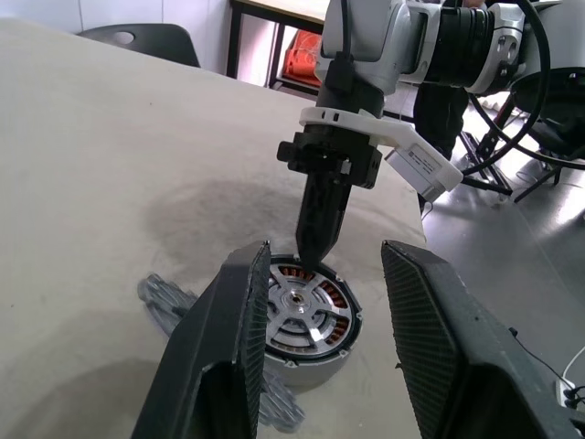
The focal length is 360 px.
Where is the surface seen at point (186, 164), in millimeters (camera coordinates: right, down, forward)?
(-113, -60, 379)

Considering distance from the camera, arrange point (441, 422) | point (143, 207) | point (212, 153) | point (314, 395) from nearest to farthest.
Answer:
point (441, 422) → point (314, 395) → point (143, 207) → point (212, 153)

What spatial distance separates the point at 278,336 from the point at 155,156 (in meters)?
0.259

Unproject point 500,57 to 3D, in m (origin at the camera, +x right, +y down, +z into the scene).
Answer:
(0.149, -0.119, 0.258)

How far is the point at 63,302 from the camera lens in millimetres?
220

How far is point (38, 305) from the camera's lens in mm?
215

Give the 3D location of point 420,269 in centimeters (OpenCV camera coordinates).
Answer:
(2.7, 1.0, 7.8)

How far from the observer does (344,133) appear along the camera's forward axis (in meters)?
0.227

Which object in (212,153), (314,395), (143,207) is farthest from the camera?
(212,153)

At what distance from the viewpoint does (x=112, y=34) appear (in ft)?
2.574

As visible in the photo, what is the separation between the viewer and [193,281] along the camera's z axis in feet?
0.830

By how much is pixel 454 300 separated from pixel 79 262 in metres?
0.254

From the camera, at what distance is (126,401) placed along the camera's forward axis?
0.179 m

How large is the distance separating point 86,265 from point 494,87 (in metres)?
0.326

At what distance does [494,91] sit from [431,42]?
0.229 ft

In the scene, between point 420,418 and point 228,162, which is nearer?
point 420,418

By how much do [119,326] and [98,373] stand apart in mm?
31

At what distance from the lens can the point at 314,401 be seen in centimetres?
19.5

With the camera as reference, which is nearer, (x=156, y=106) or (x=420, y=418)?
(x=420, y=418)

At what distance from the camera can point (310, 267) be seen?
9.48 inches

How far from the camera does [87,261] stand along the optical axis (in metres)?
0.248

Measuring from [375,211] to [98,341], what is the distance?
0.912 ft

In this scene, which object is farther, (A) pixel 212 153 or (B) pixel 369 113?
(A) pixel 212 153
